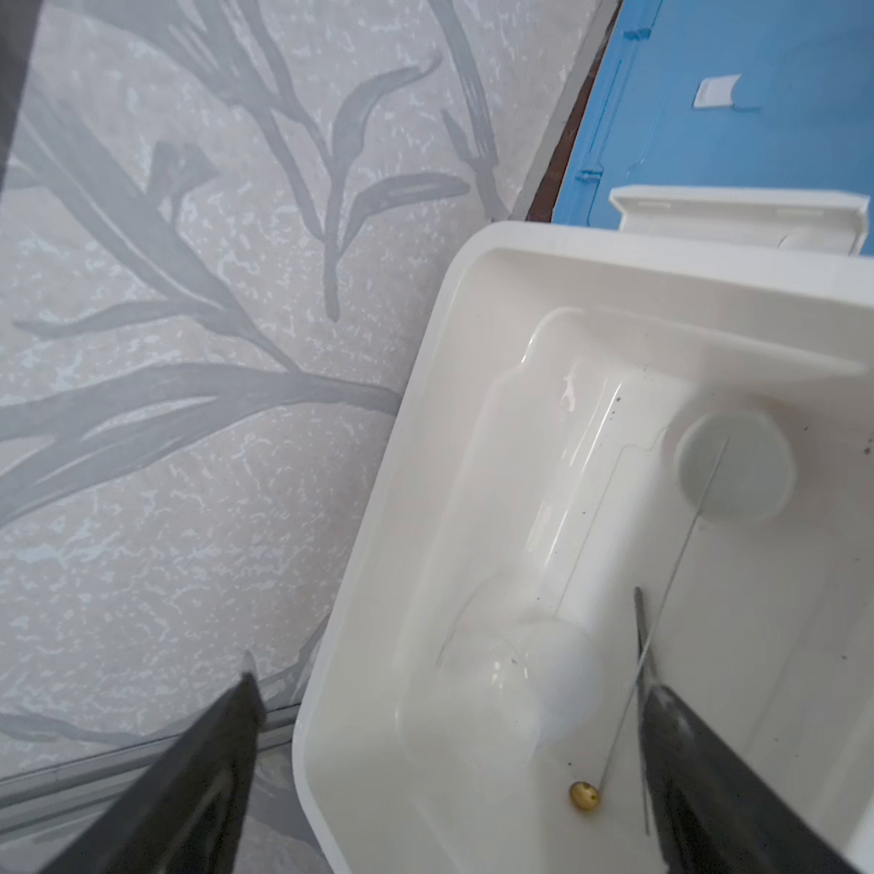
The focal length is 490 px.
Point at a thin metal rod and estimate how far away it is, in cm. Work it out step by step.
Position in the image: (725, 441)
Endpoints: (597, 789), (716, 457)
Apparent size = sqrt((716 - 597)^2 + (789 - 457)^2) = 353 px
Actual size ≈ 22.9 cm
Distance = focal length * actual size / apparent size = 490 * 22.9 / 353 = 31.8 cm
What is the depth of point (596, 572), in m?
0.362
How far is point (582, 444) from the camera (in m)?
0.376
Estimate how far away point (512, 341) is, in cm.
29.8
